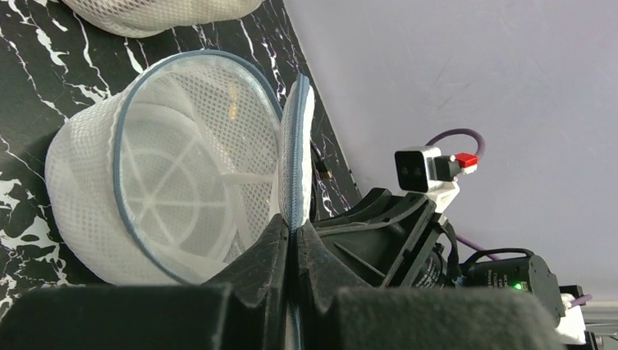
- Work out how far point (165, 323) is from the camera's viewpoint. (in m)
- 0.031m
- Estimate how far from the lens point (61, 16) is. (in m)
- 0.275m
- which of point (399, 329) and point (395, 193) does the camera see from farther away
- point (395, 193)
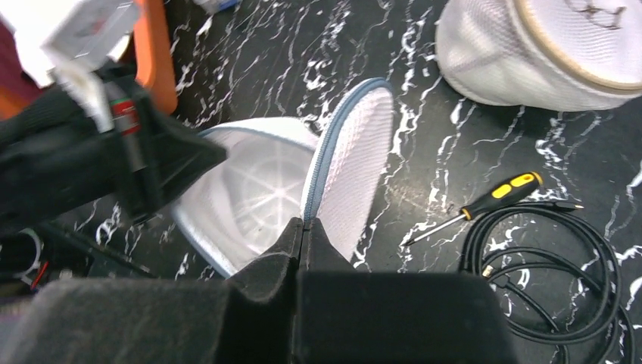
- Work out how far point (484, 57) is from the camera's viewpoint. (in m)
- 0.320m
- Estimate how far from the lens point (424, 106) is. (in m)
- 0.399m
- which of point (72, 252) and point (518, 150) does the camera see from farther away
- point (72, 252)
